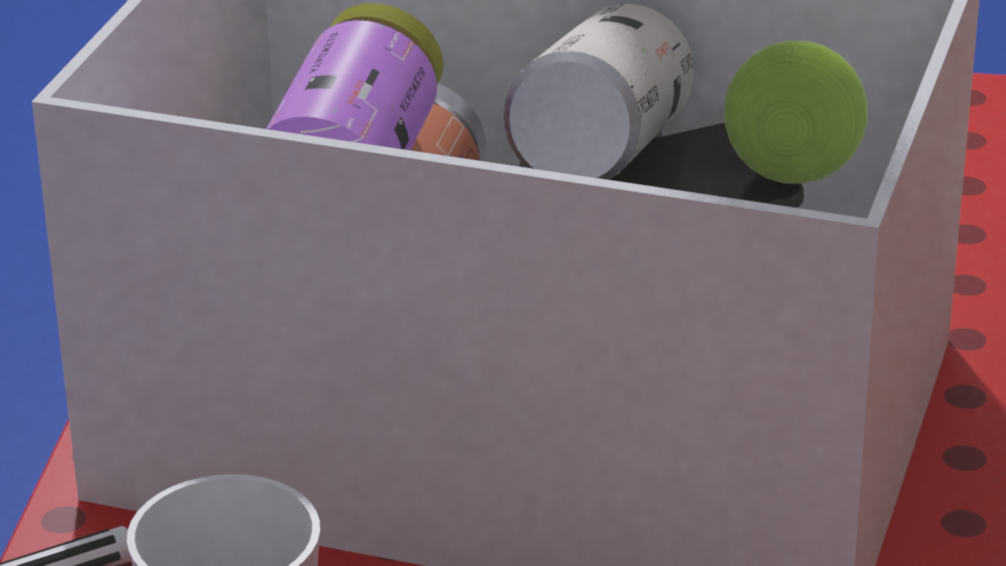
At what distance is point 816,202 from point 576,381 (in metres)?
0.264

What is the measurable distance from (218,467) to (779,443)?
0.276m

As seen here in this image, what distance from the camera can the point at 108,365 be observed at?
129.7 centimetres

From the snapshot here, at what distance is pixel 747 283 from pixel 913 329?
16.4 cm

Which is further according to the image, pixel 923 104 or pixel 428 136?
pixel 428 136

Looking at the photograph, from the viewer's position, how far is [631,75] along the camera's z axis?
1293mm

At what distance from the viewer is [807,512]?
121.7 centimetres

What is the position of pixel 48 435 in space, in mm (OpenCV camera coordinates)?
(-478, 160, 2917)

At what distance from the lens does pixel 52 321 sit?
3.103m

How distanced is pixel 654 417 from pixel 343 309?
14.7 centimetres

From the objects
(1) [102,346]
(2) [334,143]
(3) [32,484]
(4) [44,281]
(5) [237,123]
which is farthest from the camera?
(4) [44,281]

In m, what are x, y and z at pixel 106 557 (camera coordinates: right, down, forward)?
(-0.184, 0.128, 1.290)

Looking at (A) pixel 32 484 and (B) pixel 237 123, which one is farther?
(A) pixel 32 484

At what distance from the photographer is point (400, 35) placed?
1297mm

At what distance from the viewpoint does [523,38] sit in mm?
1434

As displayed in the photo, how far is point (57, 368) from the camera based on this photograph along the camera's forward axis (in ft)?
9.918

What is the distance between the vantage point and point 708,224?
3.789 ft

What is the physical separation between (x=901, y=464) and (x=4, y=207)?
2134 millimetres

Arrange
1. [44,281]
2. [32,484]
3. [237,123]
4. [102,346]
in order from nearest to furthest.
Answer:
1. [102,346]
2. [237,123]
3. [32,484]
4. [44,281]

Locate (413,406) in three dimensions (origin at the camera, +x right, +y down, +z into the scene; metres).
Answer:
(-0.041, 0.056, 1.254)

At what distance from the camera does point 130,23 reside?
1306mm

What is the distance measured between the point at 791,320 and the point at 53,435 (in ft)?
6.078
